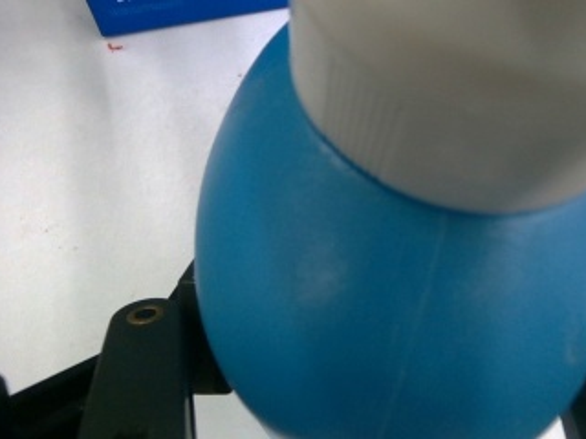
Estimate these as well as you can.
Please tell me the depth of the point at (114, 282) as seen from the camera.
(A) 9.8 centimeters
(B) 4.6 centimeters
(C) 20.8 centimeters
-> (C) 20.8 centimeters
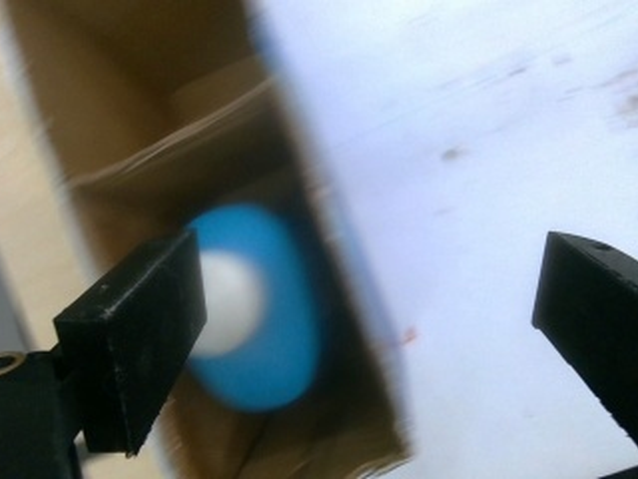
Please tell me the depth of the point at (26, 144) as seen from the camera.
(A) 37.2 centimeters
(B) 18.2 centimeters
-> (A) 37.2 centimeters
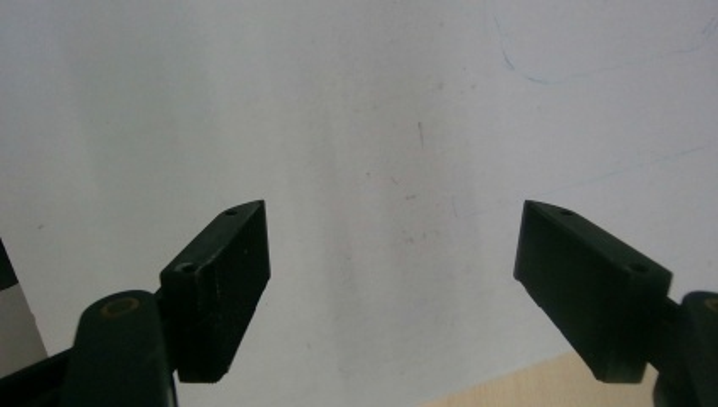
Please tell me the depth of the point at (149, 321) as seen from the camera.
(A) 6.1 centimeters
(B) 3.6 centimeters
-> (A) 6.1 centimeters
